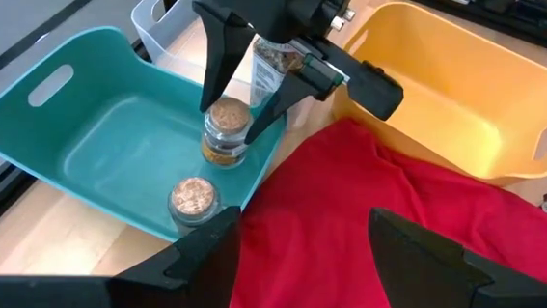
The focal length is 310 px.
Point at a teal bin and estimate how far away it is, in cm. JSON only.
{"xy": [103, 139], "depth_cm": 31.6}
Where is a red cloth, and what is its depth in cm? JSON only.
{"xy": [309, 294], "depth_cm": 24.4}
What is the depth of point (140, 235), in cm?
27.9
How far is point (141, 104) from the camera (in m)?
0.339
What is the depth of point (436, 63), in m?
0.367
